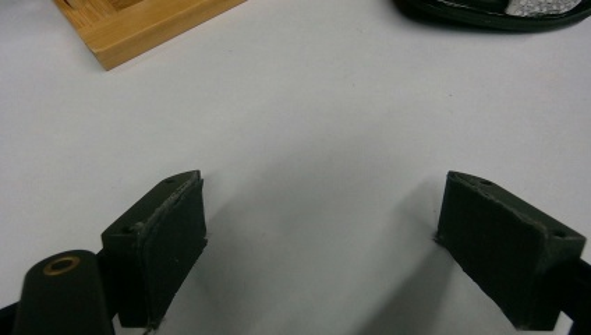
1. Is the spot at pixel <470, 17> more in the foreground than the spot at pixel <474, 200>? Write 1 for yes and 0 for no.
0
2. Checking: how far is the spot at pixel <449, 131> from my camera right now? Give it in inches. Answer in a sentence.
The range from the camera to the spot at pixel <449, 131> is 5.0 inches.
3. Tell me the distance between the camera and the spot at pixel <428, 187>. Give it in inches. Tell me briefly.
The depth of the spot at pixel <428, 187> is 4.5 inches.
4. If I'm looking through this camera, how far away is the spot at pixel <399, 217>? Give it in inches. Answer in a sentence.
The camera is separated from the spot at pixel <399, 217> by 4.3 inches.
